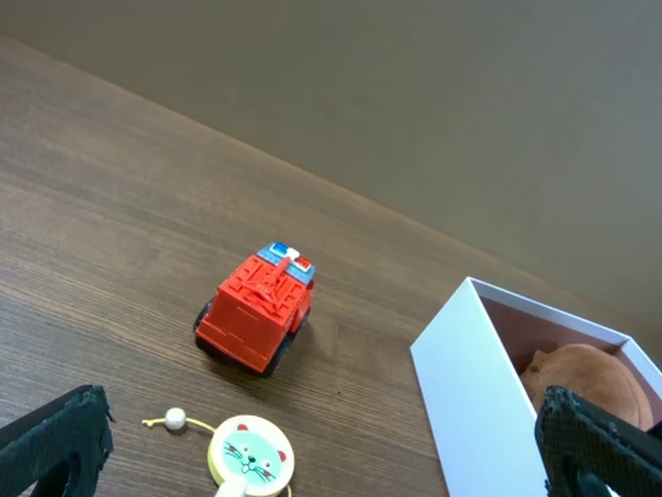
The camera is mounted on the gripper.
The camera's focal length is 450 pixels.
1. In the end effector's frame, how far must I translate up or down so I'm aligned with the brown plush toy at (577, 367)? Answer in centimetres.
Down by 17.3 cm
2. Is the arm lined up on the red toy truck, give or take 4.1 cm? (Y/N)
N
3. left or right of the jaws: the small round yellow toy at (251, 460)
Left
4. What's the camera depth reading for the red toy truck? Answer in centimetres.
Approx. 27.0 cm
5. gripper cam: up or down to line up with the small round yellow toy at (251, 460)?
Down
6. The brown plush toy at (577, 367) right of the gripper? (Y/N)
Y
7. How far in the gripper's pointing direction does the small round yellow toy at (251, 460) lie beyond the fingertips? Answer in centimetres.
Approx. 10.3 cm
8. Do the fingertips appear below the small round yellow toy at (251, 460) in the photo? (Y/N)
N
